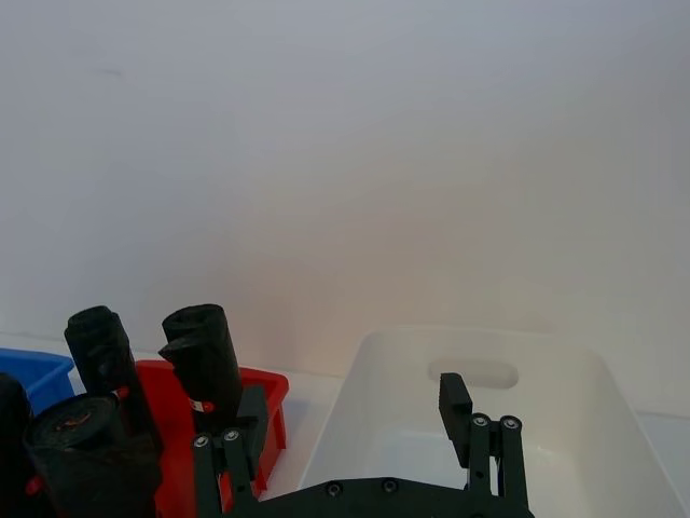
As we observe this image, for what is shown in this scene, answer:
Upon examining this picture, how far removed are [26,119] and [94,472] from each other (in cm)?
43.1

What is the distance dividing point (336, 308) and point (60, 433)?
288mm

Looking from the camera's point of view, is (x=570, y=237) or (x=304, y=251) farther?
(x=304, y=251)

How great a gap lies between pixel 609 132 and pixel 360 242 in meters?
0.230

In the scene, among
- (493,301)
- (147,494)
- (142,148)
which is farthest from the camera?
(142,148)

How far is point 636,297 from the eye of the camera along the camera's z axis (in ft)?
1.229

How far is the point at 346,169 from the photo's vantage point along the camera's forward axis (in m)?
0.399

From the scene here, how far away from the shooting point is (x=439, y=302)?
43.2 cm

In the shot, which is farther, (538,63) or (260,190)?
(260,190)

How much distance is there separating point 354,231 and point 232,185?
0.136 m

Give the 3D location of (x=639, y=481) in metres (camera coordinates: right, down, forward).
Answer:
(0.178, 0.133, 0.252)

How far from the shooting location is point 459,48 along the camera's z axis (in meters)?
0.330

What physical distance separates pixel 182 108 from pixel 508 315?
381 millimetres

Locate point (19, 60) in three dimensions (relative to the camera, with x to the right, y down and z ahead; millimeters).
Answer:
(-341, -209, 444)

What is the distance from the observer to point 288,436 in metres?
0.428

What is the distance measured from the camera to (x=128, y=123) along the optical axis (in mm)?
441

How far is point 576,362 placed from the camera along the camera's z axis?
340 mm

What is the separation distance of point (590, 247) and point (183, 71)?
1.329 feet

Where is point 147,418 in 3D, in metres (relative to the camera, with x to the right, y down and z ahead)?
(-0.182, 0.148, 0.392)

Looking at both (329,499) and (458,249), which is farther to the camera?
(458,249)

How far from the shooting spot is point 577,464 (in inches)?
13.68

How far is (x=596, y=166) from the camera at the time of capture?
0.339 metres

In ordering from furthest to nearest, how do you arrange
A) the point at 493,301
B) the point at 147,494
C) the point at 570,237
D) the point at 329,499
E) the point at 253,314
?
the point at 253,314, the point at 493,301, the point at 570,237, the point at 147,494, the point at 329,499
